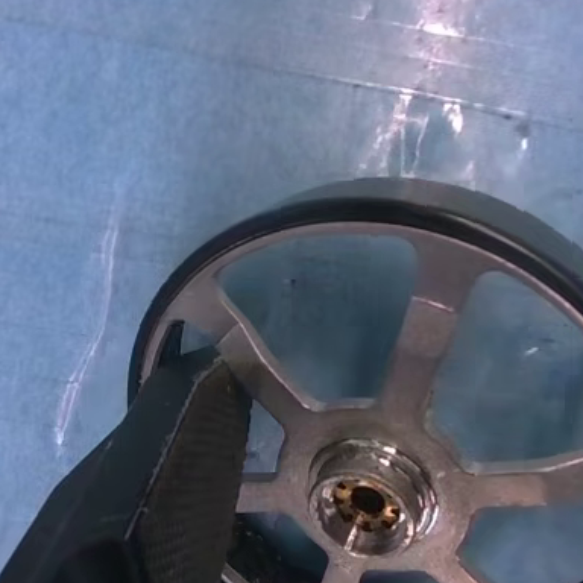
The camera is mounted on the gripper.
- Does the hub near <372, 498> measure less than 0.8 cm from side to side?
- no
